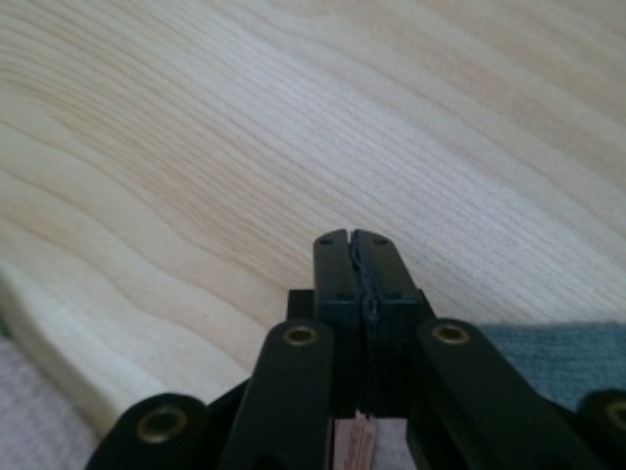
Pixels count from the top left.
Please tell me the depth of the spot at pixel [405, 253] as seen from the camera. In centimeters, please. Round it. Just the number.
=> 14
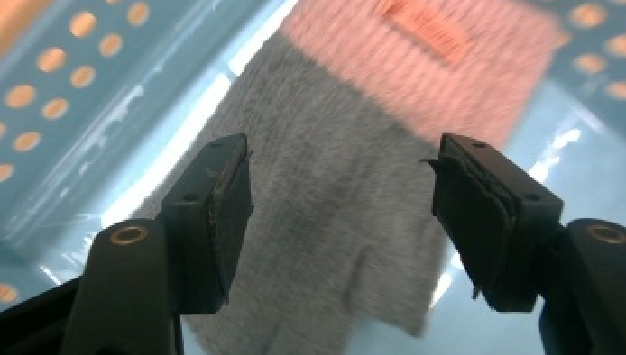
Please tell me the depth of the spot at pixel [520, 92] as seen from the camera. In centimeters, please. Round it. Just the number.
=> 15
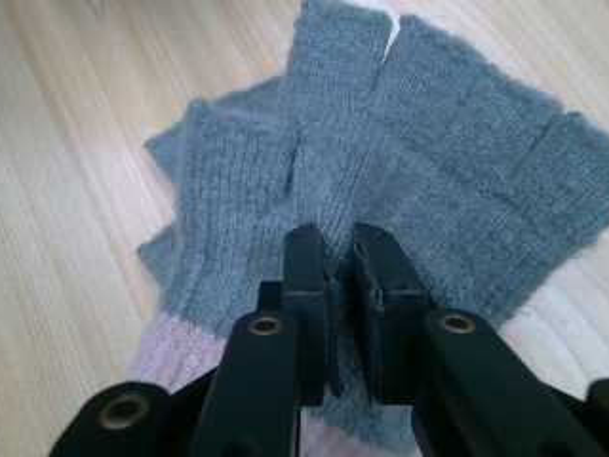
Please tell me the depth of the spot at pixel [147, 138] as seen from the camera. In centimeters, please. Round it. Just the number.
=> 19
